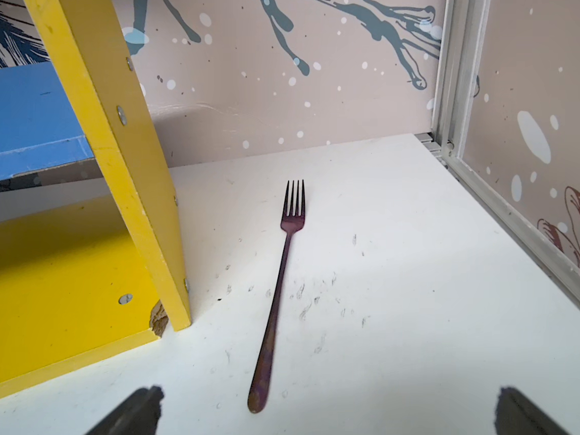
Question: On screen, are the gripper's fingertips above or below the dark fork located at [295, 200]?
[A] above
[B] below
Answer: B

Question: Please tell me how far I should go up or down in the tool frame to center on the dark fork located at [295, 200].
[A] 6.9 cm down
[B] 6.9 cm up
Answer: A

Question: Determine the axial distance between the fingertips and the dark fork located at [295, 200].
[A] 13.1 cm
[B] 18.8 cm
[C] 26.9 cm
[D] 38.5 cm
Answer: C

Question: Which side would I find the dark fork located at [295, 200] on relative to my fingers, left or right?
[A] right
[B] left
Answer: B

